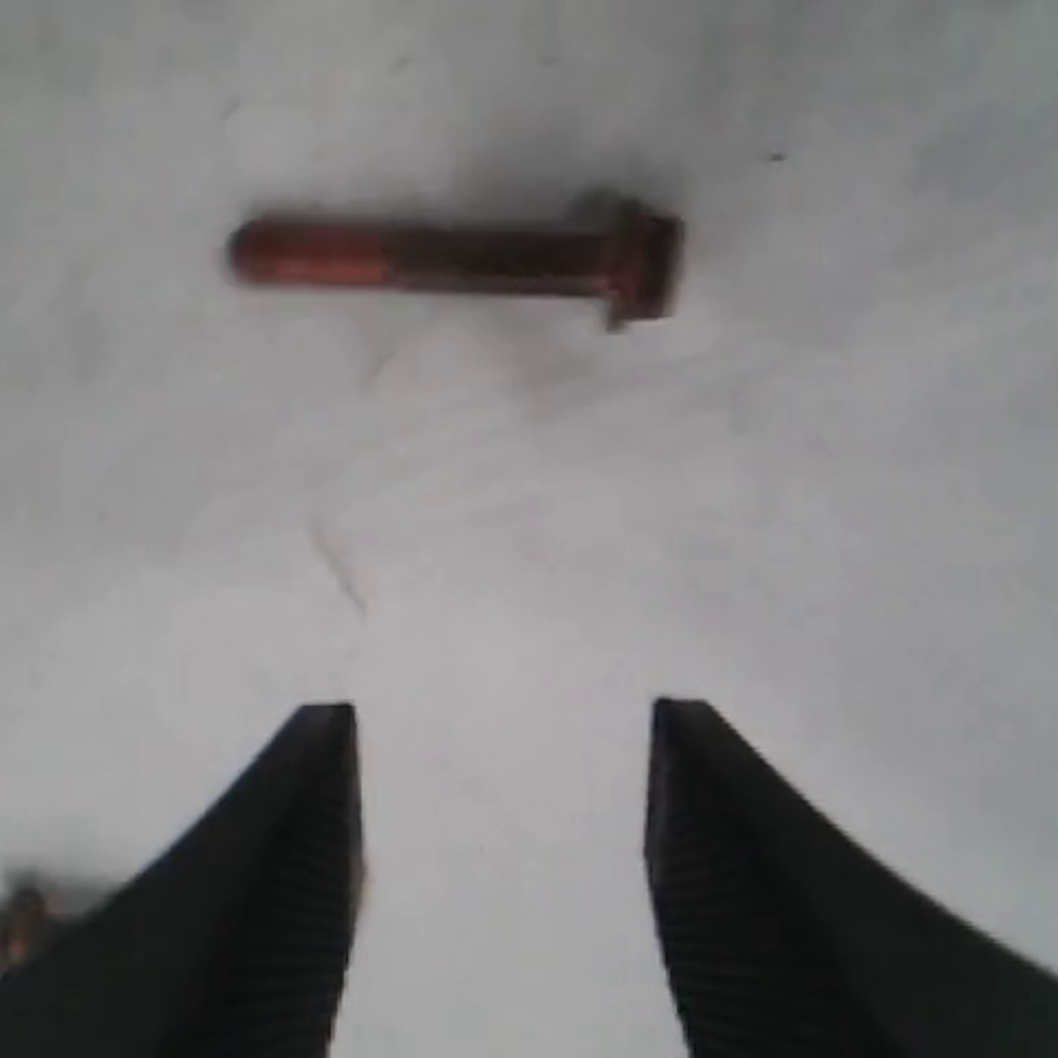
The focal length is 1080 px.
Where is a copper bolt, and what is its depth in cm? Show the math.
Position in the image: (452, 250)
Edge pixels: (246, 281), (678, 263)
Size in the image = √((678 − 246)² + (281 − 263)²) = 432 px
Physical size ≈ 7.6 cm
Distance = focal length × physical size ÷ size in the image = 1080 × 7.6 ÷ 432 = 19.0 cm
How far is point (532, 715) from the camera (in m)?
0.230
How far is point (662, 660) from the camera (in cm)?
21.9
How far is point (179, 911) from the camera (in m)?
0.077
